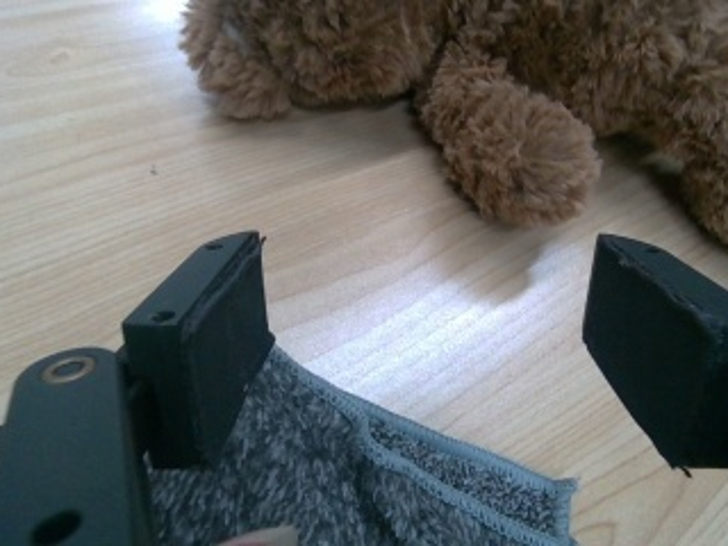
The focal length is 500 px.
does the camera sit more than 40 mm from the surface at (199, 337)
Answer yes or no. yes
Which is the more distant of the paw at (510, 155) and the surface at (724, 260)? the surface at (724, 260)
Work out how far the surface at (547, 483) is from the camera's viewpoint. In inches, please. 6 in
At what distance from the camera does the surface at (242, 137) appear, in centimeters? 23 cm
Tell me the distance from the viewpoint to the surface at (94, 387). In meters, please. 0.07 m
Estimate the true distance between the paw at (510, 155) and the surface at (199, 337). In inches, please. 6 in
